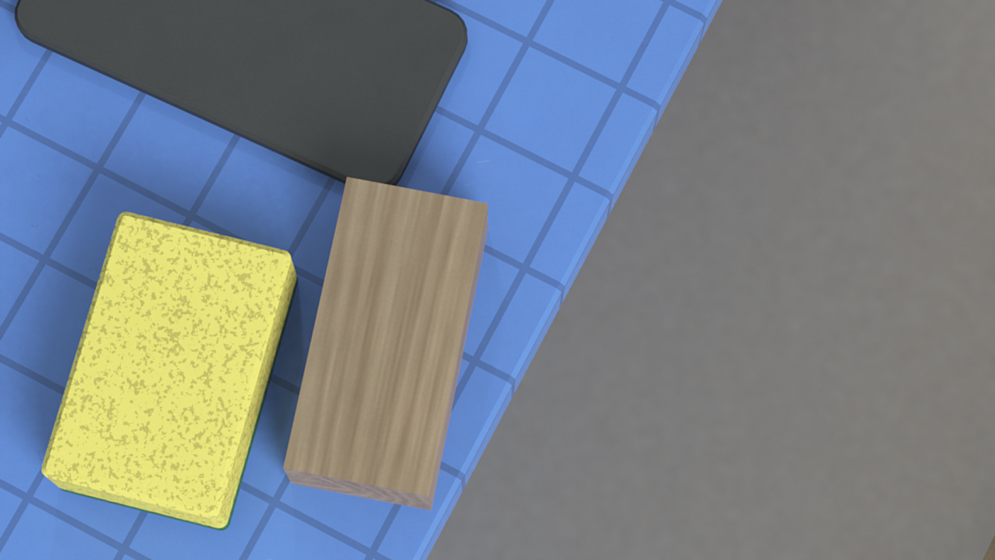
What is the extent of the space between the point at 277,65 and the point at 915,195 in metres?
1.033

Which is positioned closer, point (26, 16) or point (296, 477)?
point (296, 477)

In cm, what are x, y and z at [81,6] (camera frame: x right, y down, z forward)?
(-15.5, -10.2, 82.7)

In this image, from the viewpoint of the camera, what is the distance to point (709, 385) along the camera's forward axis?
1.730 metres

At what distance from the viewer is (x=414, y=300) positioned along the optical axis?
0.774m

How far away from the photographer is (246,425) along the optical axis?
769mm

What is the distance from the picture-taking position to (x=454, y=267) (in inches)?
30.61

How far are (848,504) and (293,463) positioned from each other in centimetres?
101.3

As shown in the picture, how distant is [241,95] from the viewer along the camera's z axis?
819 mm

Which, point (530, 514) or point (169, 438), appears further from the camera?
point (530, 514)

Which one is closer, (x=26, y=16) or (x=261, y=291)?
(x=261, y=291)

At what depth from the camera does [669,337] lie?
1.739 metres

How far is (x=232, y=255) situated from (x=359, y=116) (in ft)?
0.255

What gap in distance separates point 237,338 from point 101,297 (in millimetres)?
50

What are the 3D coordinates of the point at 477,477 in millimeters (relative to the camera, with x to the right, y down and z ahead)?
(-15, 152, 1711)

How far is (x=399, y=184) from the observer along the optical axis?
2.690 feet

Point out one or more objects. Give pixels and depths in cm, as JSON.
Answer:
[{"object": "sponge", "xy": [172, 371], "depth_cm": 76.6}]

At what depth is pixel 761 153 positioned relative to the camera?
5.829 ft
